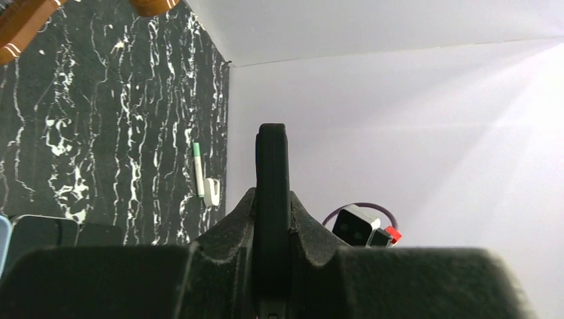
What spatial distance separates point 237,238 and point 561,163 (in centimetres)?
95.3

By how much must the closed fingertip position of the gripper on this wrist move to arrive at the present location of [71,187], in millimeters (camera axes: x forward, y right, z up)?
(177, -233, -12)

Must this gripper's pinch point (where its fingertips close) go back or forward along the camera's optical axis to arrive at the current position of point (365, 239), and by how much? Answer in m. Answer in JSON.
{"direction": "forward", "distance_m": 0.160}

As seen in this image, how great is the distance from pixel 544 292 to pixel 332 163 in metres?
0.58

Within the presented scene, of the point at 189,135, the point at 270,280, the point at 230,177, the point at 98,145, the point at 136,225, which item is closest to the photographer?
the point at 270,280

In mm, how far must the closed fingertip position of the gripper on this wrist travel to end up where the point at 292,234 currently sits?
59

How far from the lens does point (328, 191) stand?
2.666 feet

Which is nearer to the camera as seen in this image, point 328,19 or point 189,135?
point 189,135

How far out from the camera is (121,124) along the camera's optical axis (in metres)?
0.41

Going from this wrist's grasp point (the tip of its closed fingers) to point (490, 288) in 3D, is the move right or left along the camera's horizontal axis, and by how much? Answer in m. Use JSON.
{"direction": "right", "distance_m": 0.026}

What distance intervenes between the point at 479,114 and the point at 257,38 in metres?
0.64

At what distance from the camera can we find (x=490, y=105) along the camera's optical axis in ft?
2.51

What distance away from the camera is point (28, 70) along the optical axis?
28.6 cm

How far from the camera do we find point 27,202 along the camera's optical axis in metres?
0.28

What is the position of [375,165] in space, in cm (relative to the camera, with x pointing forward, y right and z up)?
(80.0, 27.4, -1.0)

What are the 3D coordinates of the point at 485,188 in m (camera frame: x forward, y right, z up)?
(0.733, 0.537, -0.067)

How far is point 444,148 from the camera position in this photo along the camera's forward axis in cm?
77.0

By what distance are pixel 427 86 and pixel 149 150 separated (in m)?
0.74

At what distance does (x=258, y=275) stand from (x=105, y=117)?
38.1 cm

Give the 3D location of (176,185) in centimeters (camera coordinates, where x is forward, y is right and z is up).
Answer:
(55.7, -19.4, -4.6)

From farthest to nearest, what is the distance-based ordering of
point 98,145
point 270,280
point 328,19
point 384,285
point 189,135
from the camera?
point 328,19, point 189,135, point 98,145, point 270,280, point 384,285

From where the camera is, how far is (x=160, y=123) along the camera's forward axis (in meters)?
0.51

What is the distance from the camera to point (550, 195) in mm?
700

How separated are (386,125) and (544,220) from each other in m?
0.44

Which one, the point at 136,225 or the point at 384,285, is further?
the point at 136,225

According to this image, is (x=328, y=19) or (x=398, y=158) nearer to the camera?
(x=328, y=19)

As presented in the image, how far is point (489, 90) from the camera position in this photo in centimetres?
77.2
